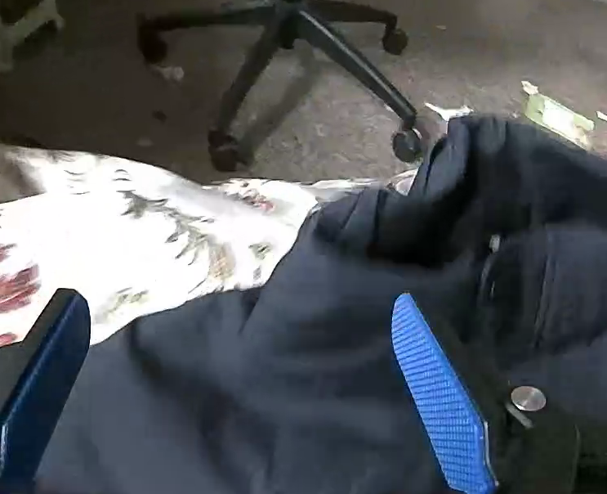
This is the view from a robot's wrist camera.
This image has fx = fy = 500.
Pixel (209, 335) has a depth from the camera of 0.215 meters.
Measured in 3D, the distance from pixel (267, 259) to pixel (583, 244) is 0.169 meters.
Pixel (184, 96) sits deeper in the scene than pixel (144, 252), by 0.741 meters.
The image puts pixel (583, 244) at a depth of 0.219 meters.
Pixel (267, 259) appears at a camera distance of 0.280 meters.
